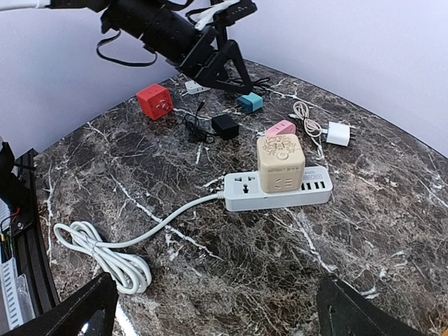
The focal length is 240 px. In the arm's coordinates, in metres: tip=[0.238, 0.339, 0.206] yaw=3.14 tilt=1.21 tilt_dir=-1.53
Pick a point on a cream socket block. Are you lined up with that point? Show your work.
Cream socket block: at (281, 153)
Spot straight below the gripper: (239, 330)
Error right in the picture ≈ 0.066 m
Error up in the picture ≈ 0.185 m
Picture right, in the arm's axes = (cos(yaw), sin(yaw)) = (cos(3.14), sin(3.14)) = (-1.000, 0.002)
Picture up, in the arm's axes = (-sin(yaw), cos(yaw)) = (-0.002, -1.000)
Move = error right · picture right + error up · picture up = 0.066 · (-1.000, 0.002) + 0.185 · (-0.002, -1.000) = (-0.066, -0.185) m
Target = tip + move = (0.238, 0.339) + (-0.066, -0.185) = (0.172, 0.154) m
Length of the move = √((-0.066)² + (-0.185)²) = 0.196 m
Lined up (within 0.02 m)? 0.196 ≥ 0.02, so no
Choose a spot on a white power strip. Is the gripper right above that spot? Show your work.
White power strip: at (245, 195)
Spot straight below the gripper: (239, 330)
Error right in the picture ≈ 0.018 m
Error up in the picture ≈ 0.174 m
Picture right, in the arm's axes = (cos(yaw), sin(yaw)) = (cos(3.14), sin(3.14)) = (-1.000, 0.002)
Picture up, in the arm's axes = (-sin(yaw), cos(yaw)) = (-0.002, -1.000)
Move = error right · picture right + error up · picture up = 0.018 · (-1.000, 0.002) + 0.174 · (-0.002, -1.000) = (-0.018, -0.174) m
Target = tip + move = (0.238, 0.339) + (-0.018, -0.174) = (0.220, 0.165) m
Length of the move = √((-0.018)² + (-0.174)²) = 0.175 m
Lined up (within 0.02 m)? 0.175 ≥ 0.02, so no
